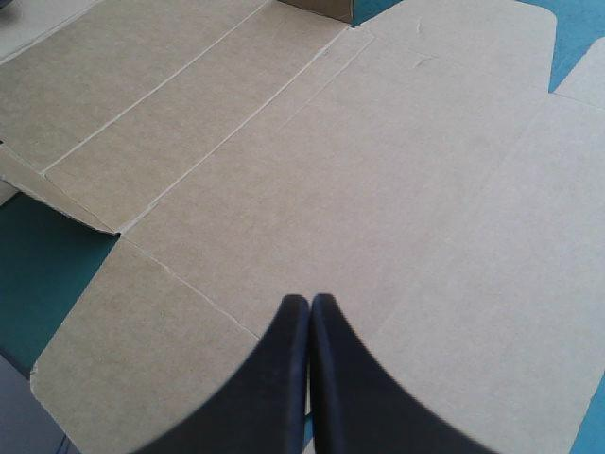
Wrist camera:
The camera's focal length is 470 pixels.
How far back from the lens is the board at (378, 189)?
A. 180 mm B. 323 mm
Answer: B.
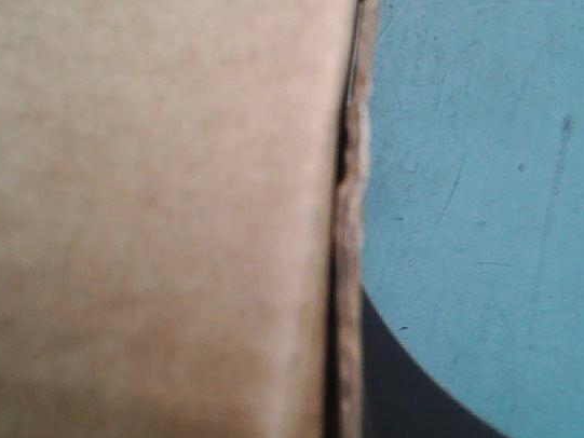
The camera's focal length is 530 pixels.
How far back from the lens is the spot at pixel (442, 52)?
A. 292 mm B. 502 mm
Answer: A.
